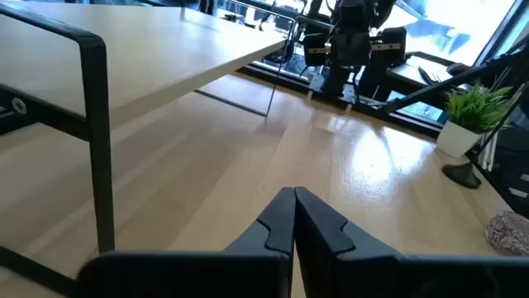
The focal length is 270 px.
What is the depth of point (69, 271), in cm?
20.2
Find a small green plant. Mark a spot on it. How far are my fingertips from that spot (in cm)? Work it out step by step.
Where the fingertips would meet: pixel (291, 198), depth ≈ 11.0 cm
Small green plant: pixel (478, 106), depth ≈ 54.7 cm
Forward = object depth - fingertip depth = 54.7 - 11.0 = 43.7 cm
Right of the fingertips ≈ 42.7 cm
Down from the fingertips ≈ -11.3 cm
Distance = sqrt(forward^2 + right^2 + down^2) = sqrt(43.7^2 + 42.7^2 + (-11.3)^2) = 62.1 cm
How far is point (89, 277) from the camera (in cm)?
3.5
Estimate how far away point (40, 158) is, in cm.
28.9
